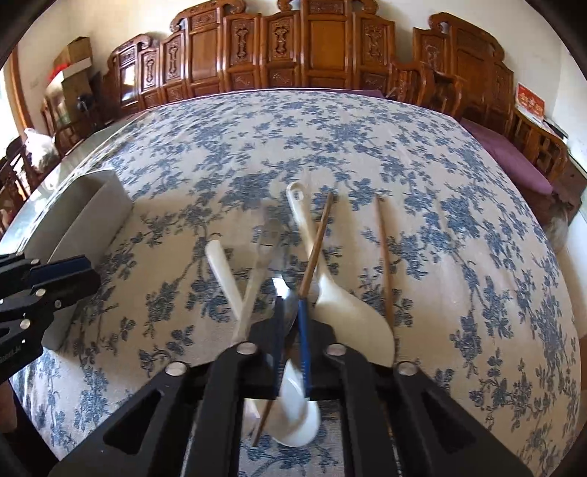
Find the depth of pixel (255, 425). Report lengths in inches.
Estimated at 3.7 inches.
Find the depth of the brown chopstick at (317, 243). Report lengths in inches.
Estimated at 6.8 inches.
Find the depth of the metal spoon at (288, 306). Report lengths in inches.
Estimated at 4.7 inches.
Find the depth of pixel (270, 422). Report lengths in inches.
Estimated at 3.7 inches.
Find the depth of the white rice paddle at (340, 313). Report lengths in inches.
Estimated at 4.9 inches.
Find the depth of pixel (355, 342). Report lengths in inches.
Estimated at 4.4 inches.
